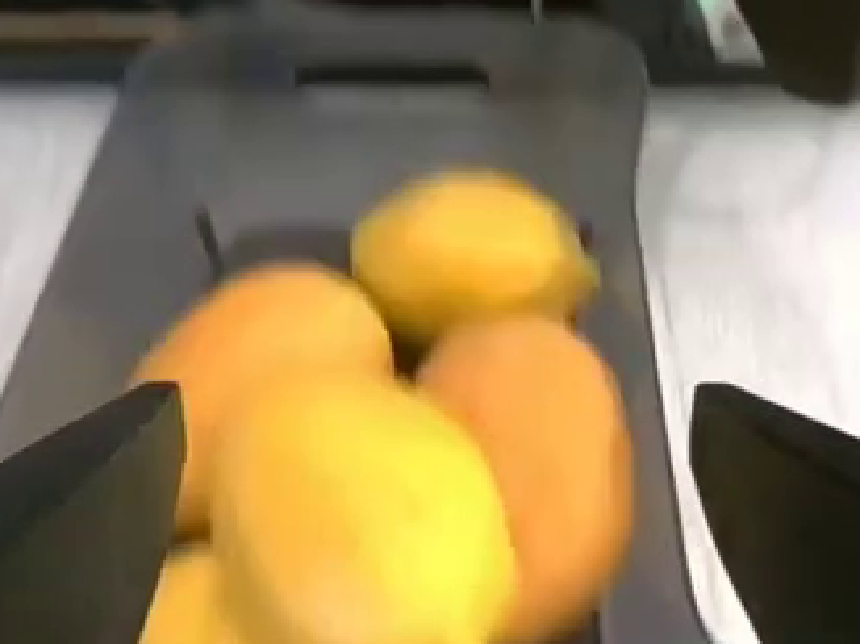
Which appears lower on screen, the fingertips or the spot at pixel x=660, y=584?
The spot at pixel x=660, y=584
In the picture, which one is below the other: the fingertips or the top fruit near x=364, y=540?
The top fruit near x=364, y=540
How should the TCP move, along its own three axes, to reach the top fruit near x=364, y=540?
Left by 1.1 cm / down by 3.4 cm / forward by 2.0 cm
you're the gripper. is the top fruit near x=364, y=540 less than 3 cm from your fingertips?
No
